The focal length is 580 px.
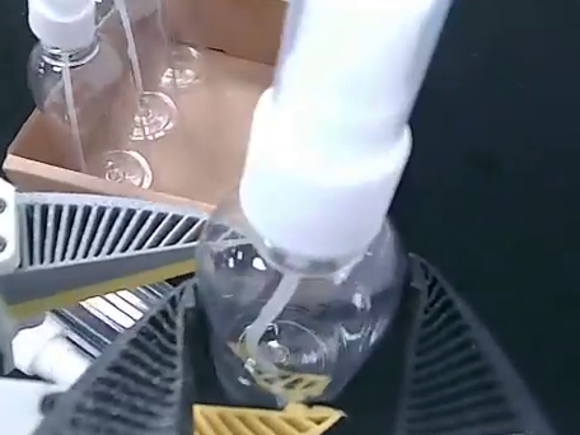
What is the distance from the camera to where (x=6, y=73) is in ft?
1.078

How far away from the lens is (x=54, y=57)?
233 millimetres

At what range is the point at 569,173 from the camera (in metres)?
0.315

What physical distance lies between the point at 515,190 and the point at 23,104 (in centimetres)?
27.2

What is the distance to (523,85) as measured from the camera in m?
0.343

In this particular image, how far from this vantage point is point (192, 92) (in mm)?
342

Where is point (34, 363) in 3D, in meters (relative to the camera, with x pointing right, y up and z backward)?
(-0.109, -0.062, -0.257)

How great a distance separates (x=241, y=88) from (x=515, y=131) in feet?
0.538

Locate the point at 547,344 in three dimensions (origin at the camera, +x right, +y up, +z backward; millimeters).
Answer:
(122, -60, -274)

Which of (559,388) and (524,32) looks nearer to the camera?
(559,388)

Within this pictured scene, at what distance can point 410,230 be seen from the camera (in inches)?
11.55

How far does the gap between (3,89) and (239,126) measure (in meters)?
0.131

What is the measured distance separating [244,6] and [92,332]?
0.191m

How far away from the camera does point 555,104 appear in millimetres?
338

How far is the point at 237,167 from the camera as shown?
1.067 feet

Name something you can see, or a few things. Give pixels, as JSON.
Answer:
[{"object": "clear bottle", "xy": [296, 280]}]

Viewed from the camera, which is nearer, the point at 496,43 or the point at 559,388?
the point at 559,388
